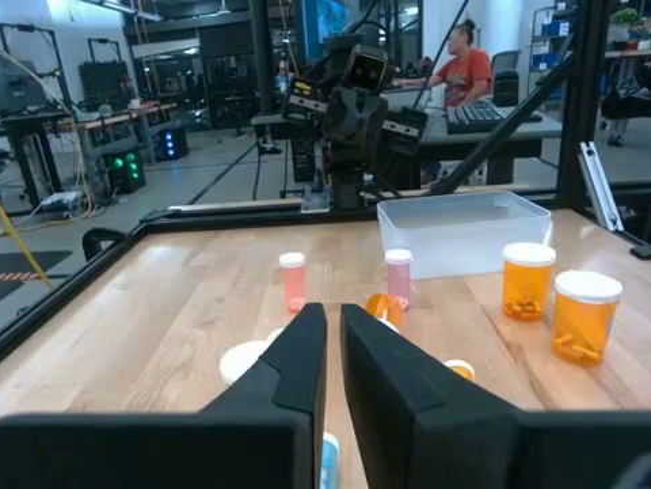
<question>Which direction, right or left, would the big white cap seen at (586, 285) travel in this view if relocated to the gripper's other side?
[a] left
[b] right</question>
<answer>a</answer>
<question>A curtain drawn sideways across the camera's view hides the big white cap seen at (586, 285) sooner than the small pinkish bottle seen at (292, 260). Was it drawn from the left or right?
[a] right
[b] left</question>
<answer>a</answer>
